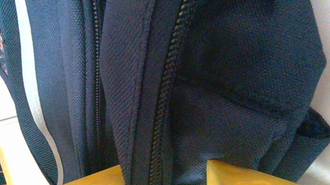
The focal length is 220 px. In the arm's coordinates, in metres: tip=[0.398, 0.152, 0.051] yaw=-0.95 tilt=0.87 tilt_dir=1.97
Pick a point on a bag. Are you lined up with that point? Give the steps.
Bag: at (225, 56)
Spot straight below the gripper: (174, 171)
Gap right in the picture: about 0.013 m
Gap up in the picture: about 0.049 m
Picture right, in the arm's axes = (cos(yaw), sin(yaw)) = (cos(-0.95), sin(-0.95)) = (0.582, -0.813)
Picture up, in the arm's axes = (-sin(yaw), cos(yaw)) = (0.813, 0.582)
Move = gap right * picture right + gap up * picture up = 0.013 * (0.582, -0.813) + 0.049 * (0.813, 0.582) = (0.047, 0.018) m
Goal = tip + move = (0.398, 0.152) + (0.047, 0.018) = (0.445, 0.170) m
Length of the move = sqrt(0.047^2 + 0.018^2) = 0.050 m
Lined up (within 0.02 m)? 0.050 >= 0.02, so no
